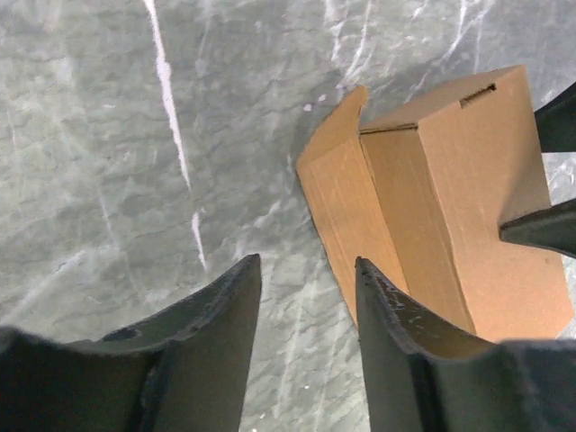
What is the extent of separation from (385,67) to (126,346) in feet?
0.694

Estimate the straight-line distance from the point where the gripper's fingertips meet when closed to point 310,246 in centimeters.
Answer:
6.7

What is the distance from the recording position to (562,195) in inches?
12.85

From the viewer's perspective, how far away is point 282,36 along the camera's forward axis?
0.197m

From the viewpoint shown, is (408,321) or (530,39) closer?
(408,321)

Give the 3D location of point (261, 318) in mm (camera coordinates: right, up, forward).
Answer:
(-14, -54, 207)

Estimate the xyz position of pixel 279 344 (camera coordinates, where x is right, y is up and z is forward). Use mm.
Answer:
(-4, -70, 213)

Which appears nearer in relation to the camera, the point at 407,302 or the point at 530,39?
the point at 407,302

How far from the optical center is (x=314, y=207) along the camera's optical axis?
214 millimetres

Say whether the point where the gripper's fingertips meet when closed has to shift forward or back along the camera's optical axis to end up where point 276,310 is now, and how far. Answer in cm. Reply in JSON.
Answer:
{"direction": "forward", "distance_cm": 6.2}

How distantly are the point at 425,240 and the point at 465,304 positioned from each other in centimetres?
4.2

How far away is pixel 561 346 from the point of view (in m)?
0.031

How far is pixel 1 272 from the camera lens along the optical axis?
0.516 ft

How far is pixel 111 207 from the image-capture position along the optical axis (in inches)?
6.75

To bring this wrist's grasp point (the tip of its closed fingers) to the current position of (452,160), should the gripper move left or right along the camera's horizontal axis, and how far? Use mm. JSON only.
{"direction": "right", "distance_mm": 75}

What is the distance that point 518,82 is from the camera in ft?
0.665

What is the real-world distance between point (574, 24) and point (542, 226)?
0.236 m

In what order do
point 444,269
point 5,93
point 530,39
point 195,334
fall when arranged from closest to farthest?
point 195,334 → point 5,93 → point 444,269 → point 530,39

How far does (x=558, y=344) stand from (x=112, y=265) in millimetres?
173

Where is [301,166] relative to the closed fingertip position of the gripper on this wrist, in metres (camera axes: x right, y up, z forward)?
(0.000, 0.045, 0.059)

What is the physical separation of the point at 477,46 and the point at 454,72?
1.25 inches

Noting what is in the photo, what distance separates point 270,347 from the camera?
21.1 cm

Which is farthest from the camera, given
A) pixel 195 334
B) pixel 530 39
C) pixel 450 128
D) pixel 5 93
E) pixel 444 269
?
pixel 530 39

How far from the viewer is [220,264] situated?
0.638 feet

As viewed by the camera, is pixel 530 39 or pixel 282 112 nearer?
pixel 282 112

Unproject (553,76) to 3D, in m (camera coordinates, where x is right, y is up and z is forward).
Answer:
(0.222, 0.117, 0.304)

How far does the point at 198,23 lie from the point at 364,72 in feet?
0.308
